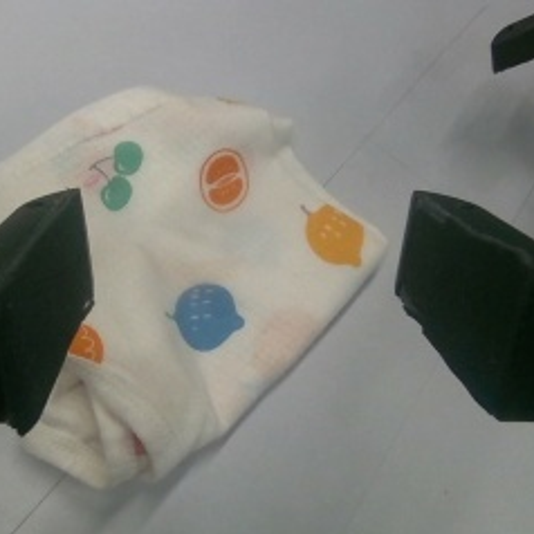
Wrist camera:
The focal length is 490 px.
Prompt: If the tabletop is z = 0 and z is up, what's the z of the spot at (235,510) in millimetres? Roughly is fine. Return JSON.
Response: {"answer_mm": 0}

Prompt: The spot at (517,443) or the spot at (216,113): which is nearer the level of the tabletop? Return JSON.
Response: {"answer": "spot at (517,443)"}

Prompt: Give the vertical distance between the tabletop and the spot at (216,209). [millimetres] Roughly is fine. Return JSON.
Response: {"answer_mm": 17}

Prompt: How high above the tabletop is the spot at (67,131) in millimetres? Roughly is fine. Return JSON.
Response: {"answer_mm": 31}

